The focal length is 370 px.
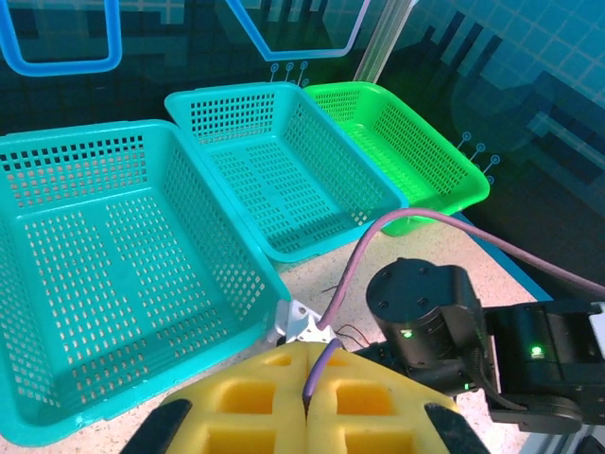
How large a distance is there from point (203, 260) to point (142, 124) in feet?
0.685

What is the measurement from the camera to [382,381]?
70 mm

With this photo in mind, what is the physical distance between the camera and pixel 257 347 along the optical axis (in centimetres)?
46.6

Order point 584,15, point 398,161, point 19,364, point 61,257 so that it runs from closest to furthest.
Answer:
point 19,364, point 61,257, point 584,15, point 398,161

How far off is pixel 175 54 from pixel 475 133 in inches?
22.32

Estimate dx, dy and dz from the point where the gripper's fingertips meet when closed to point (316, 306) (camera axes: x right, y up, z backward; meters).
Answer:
(0.019, -0.081, -0.437)

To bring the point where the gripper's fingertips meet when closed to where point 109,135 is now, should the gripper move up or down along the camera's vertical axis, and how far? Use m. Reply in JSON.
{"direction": "up", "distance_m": 0.156}

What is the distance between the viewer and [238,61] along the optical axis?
629 millimetres

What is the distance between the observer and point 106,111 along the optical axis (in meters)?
0.547

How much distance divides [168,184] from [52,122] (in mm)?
176

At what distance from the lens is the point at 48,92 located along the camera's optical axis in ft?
1.569

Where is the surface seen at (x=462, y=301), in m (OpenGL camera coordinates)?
(0.100, -0.047, -0.229)

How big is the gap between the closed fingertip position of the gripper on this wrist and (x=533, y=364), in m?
0.228

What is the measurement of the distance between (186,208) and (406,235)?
389 millimetres

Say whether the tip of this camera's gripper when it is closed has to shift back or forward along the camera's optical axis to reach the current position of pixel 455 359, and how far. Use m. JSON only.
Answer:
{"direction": "forward", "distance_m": 0.169}

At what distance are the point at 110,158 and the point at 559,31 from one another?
0.709m

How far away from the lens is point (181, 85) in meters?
0.597

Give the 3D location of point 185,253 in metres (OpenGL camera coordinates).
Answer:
(-0.164, -0.037, -0.517)

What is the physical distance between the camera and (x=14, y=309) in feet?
1.171

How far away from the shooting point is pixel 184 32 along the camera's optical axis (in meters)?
0.534

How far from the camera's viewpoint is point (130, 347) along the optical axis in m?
0.416

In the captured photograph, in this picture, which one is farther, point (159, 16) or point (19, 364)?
point (159, 16)

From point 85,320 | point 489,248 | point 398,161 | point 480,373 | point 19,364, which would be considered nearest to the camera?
point 480,373

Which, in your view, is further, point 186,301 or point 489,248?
point 489,248

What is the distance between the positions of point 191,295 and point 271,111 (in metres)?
0.396

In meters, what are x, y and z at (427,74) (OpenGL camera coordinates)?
(0.260, 0.316, -0.759)
